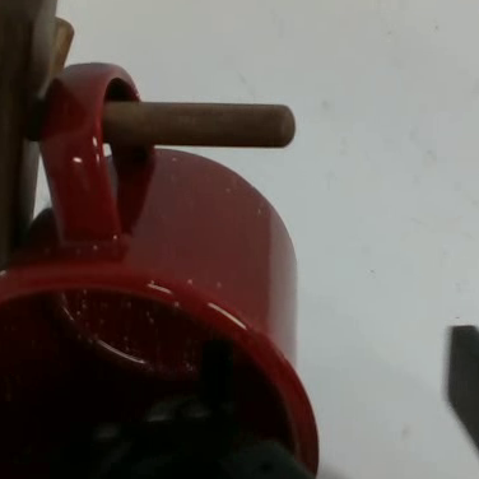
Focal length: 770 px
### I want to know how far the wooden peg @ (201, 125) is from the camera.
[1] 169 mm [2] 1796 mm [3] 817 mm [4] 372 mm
[1] 169 mm

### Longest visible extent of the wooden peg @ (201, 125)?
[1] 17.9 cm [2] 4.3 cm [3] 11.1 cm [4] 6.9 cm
[2] 4.3 cm

